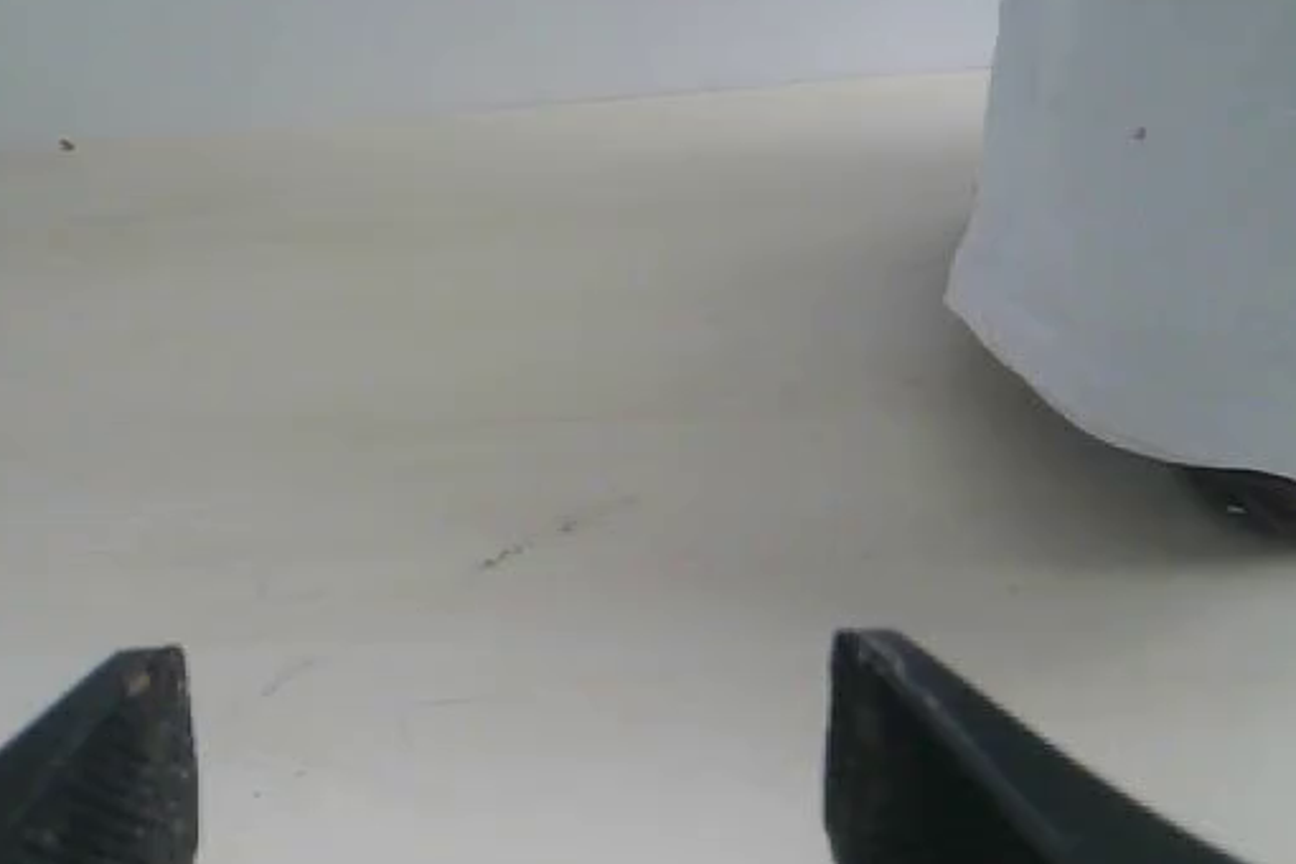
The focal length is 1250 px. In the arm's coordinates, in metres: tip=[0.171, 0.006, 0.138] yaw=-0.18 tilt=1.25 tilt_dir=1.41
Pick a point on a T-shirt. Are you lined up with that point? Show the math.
T-shirt: pixel (1170, 176)
Going straight down, the gripper lands: below the image
Offset right in the image ≈ 0.163 m
Offset up in the image ≈ 0.208 m
Image right, in the arm's axes = (cos(yaw), sin(yaw)) = (cos(-0.18), sin(-0.18)) = (0.984, -0.179)
Image up, in the arm's axes = (-sin(yaw), cos(yaw)) = (0.179, 0.984)
Move = offset right · image right + offset up · image up = 0.163 · (0.984, -0.179) + 0.208 · (0.179, 0.984) = (0.198, 0.175) m
Target = tip + move = (0.171, 0.006) + (0.198, 0.175) = (0.369, 0.181) m
Length of the move = √(0.198² + 0.175²) = 0.264 m
Lined up (within 0.02 m)? 0.264 ≥ 0.02, so no
